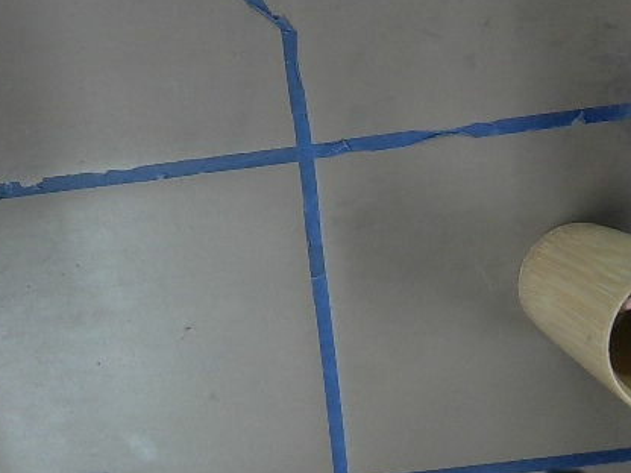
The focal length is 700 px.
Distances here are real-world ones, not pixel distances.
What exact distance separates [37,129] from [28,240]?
0.07 m

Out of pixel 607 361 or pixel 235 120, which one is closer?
pixel 607 361

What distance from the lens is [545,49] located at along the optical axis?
0.46 meters

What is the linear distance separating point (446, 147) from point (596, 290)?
5.36 inches

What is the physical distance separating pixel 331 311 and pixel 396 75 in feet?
0.54

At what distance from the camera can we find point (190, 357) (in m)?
0.48

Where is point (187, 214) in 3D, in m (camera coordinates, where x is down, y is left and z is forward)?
(-0.015, 0.086, 0.464)

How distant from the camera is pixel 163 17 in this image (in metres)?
0.44

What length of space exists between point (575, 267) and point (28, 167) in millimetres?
348

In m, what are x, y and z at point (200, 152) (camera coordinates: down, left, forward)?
(-0.055, 0.075, 0.457)

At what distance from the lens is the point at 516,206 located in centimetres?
47.2

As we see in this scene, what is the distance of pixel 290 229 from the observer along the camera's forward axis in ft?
1.54

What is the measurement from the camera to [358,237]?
18.58 inches

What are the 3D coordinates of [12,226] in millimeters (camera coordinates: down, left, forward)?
(-7, 203, 461)

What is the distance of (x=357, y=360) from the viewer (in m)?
0.49

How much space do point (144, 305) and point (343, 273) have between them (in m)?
0.14

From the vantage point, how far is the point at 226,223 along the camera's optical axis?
467mm

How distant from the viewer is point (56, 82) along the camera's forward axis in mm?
445

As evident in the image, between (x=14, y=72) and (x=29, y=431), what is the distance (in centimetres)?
24.9

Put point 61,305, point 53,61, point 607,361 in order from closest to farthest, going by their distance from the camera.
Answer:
point 607,361, point 53,61, point 61,305

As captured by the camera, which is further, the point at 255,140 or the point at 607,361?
the point at 255,140

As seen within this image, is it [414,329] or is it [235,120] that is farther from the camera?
[414,329]

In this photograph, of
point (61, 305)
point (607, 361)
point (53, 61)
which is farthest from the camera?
point (61, 305)
